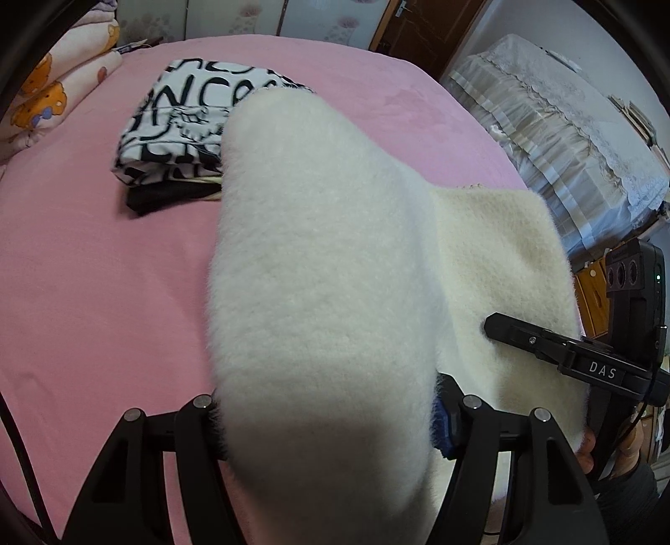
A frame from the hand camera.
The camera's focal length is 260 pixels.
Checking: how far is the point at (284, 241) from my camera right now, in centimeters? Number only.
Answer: 8.6
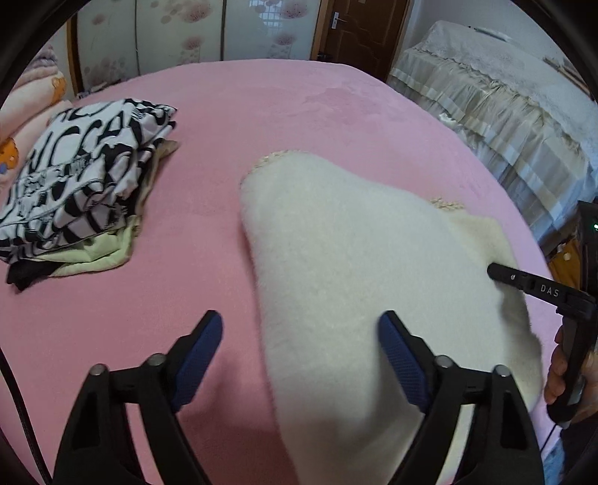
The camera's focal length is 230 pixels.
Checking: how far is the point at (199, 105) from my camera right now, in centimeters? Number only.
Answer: 42.7
